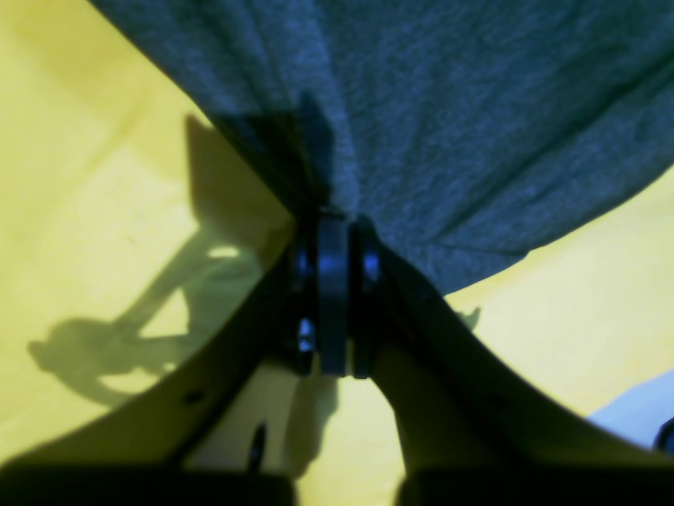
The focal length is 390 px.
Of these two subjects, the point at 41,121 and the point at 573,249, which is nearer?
the point at 41,121

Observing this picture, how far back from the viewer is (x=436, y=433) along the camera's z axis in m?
0.068

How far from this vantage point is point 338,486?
8.46 inches

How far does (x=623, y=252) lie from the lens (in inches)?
6.64

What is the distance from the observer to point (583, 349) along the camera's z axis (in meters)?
0.202

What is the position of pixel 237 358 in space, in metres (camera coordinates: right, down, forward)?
(-0.017, 0.018, 0.067)

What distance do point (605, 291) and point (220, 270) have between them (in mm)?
174

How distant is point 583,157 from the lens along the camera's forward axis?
0.134m

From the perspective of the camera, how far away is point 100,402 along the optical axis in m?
0.150

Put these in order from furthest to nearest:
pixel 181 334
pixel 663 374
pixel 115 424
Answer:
pixel 663 374 > pixel 181 334 > pixel 115 424

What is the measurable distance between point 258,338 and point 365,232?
39 millimetres

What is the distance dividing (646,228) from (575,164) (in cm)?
6.2

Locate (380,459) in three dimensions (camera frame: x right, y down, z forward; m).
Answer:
(0.024, 0.114, 0.212)

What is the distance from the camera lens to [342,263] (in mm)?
90

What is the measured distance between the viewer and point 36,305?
12.4 cm

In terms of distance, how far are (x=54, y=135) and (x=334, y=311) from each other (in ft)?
0.288

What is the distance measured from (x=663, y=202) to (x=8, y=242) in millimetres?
239

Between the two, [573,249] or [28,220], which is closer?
[28,220]

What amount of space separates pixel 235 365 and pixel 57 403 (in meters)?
0.126

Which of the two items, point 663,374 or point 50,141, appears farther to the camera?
point 663,374

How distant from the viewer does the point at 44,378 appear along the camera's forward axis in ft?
0.454

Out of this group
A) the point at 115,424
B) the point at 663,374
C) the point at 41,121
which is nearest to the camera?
the point at 115,424

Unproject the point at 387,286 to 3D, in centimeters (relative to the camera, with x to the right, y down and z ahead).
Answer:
(1.2, 0.8, 8.8)
